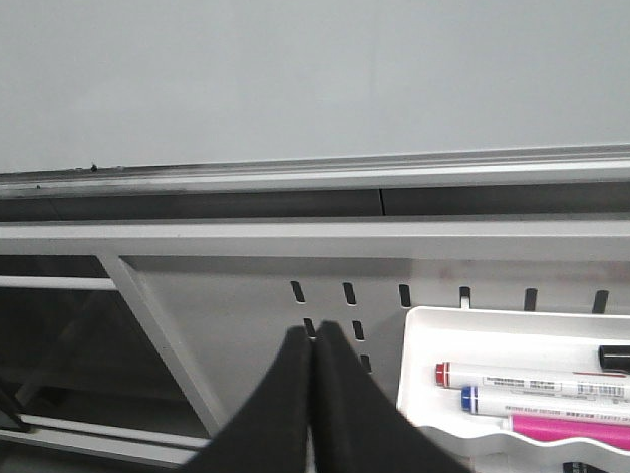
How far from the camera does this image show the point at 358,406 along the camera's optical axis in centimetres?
7.9

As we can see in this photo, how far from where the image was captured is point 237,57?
0.808 ft

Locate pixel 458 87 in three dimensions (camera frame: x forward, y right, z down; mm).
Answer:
(230, 68, -70)

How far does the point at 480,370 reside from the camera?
31.8 cm

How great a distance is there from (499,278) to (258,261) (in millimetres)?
163

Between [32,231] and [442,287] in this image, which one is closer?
[442,287]

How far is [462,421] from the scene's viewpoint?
0.302 metres

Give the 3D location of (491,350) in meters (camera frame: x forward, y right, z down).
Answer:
(0.329, 0.117, 0.076)

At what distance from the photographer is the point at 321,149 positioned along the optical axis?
271 millimetres

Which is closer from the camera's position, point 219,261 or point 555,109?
point 555,109

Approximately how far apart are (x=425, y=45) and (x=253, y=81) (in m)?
0.088

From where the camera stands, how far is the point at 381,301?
1.162 feet

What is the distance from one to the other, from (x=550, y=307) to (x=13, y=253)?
40.6 cm

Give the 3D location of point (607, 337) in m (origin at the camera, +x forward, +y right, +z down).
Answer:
(0.317, 0.187, 0.065)

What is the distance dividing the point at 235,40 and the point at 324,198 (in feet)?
0.333

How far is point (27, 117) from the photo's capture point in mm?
305

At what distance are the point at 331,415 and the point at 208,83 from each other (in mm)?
220

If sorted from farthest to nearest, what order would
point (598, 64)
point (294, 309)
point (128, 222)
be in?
point (294, 309), point (128, 222), point (598, 64)

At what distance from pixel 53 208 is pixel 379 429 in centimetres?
35.4

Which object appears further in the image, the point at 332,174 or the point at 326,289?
the point at 326,289

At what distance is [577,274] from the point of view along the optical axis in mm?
297

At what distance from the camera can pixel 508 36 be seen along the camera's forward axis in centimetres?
21.0

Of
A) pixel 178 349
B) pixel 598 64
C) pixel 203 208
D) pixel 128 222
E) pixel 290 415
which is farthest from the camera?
pixel 178 349
